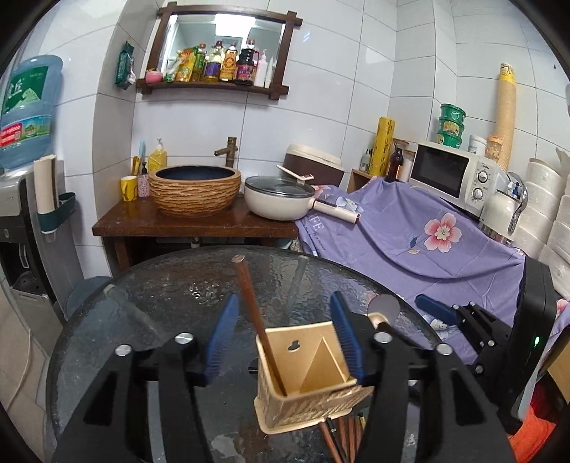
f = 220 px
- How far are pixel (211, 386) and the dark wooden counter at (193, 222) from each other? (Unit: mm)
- 582 millimetres
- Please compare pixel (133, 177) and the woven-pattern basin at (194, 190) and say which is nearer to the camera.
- the woven-pattern basin at (194, 190)
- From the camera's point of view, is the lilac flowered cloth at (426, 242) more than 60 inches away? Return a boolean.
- false
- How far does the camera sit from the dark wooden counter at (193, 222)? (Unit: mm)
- 719 millimetres
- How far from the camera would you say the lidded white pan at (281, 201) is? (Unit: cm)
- 76.4 centimetres
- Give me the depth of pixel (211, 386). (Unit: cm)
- 25.2 centimetres
